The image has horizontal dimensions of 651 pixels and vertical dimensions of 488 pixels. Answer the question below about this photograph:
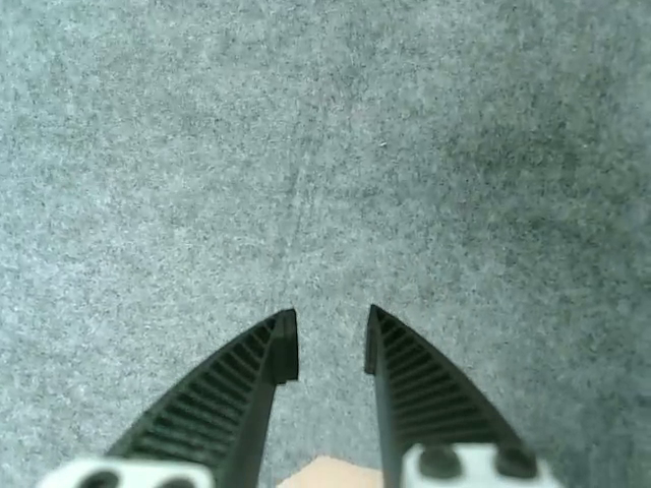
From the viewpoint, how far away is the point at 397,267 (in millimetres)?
232

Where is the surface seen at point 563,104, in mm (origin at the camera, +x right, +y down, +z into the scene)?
(117, -64, 220)

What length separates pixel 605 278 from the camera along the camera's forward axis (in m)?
0.238

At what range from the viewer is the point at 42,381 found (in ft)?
0.749

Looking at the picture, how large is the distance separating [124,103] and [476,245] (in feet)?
0.608

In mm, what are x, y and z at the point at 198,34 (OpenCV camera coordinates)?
(-55, -96, 217)

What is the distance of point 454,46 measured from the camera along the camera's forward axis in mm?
218

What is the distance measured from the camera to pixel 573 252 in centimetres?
23.5

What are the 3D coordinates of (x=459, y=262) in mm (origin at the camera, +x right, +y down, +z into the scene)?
(72, 12, 234)

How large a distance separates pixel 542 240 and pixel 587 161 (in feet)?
0.141

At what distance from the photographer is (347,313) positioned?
23.1cm

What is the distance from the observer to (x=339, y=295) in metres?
0.230

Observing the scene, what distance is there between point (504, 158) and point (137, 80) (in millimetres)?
179

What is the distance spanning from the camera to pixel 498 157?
22.6 centimetres

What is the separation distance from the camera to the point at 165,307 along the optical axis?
8.93 inches

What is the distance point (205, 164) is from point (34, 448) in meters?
0.165

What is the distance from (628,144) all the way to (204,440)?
0.235 meters

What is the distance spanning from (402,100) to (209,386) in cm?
17.2
